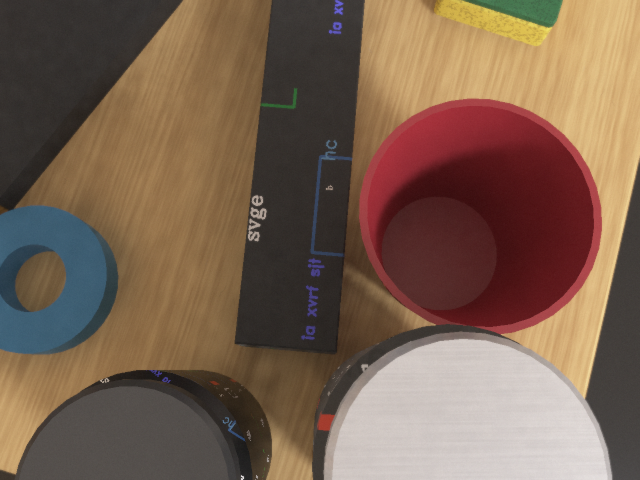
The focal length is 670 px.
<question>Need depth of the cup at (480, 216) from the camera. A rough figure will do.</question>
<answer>Depth: 34 centimetres.</answer>
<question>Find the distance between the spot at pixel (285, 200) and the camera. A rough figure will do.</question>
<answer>It's about 30 centimetres away.</answer>
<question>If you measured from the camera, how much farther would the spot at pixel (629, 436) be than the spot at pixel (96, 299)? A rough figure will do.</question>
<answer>My estimate is 60 centimetres.</answer>
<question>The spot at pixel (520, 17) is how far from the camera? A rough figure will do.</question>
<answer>The camera is 34 centimetres from the spot at pixel (520, 17).</answer>
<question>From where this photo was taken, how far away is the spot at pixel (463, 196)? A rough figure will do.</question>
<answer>33 centimetres from the camera.</answer>
